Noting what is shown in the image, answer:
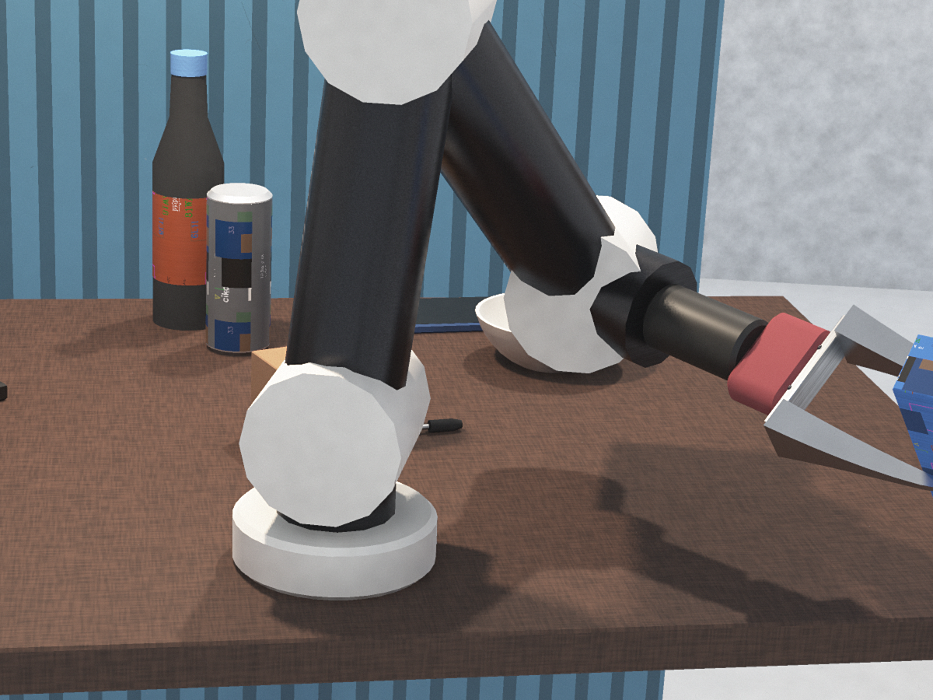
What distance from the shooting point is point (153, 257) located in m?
1.700

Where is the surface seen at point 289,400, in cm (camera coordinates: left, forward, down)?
(10.5, 119.6, 3.0)

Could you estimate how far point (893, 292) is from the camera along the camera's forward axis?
520.0 cm

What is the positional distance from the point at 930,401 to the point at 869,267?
4162 mm

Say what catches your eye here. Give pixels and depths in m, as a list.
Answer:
- plug (442, 425): 1.499 m

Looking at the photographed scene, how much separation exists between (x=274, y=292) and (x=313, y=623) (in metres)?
0.952

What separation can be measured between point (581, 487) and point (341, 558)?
0.258 meters

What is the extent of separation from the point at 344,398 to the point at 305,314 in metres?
0.057

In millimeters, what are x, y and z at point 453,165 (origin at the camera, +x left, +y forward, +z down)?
(8, 1235, -113)

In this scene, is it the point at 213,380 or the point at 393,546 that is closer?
the point at 393,546

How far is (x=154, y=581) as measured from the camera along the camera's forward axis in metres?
1.239

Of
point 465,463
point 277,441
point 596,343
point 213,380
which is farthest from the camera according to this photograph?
point 213,380

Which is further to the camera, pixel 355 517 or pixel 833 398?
pixel 833 398

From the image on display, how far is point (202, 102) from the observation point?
1660 millimetres

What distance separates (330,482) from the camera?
1.208m

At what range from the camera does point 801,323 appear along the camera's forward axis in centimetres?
128.9

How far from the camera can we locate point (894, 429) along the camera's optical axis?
1.556 m

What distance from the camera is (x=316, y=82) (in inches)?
80.70
